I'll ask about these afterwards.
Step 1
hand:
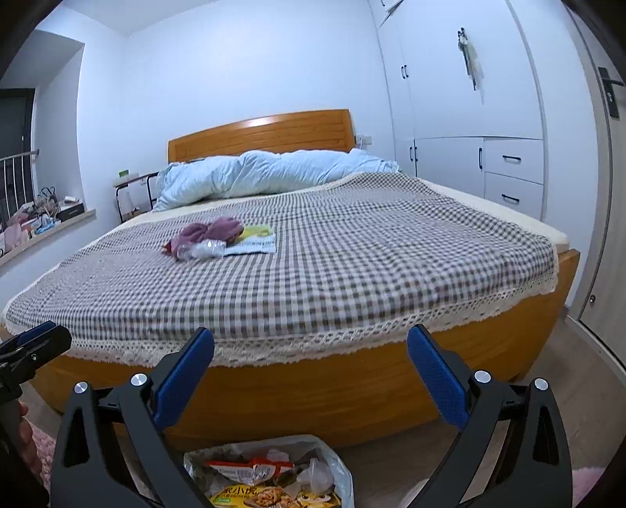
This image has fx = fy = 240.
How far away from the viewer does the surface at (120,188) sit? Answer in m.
1.66 metres
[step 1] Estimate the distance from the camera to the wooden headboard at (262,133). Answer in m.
1.95 metres
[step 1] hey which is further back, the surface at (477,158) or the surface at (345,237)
the surface at (477,158)
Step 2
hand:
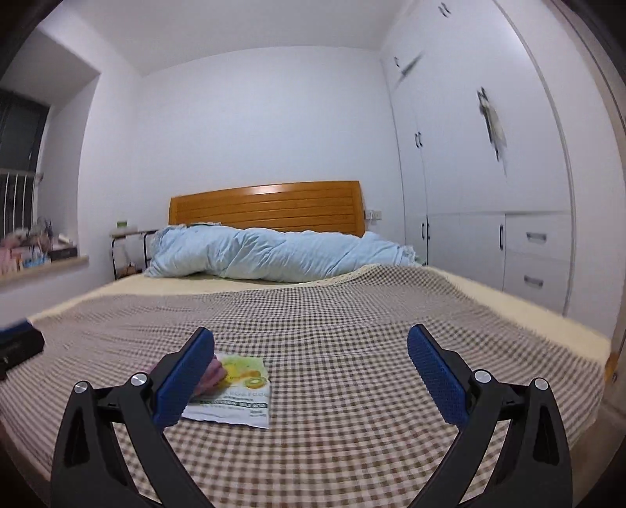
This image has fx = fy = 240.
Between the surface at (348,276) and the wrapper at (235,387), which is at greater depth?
the surface at (348,276)
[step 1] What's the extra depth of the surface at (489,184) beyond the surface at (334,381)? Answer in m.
0.74 metres
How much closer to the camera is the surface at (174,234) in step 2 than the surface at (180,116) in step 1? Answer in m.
0.46 metres
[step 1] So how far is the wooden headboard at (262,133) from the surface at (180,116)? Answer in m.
0.90 metres
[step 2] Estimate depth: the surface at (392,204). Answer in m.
2.18 metres
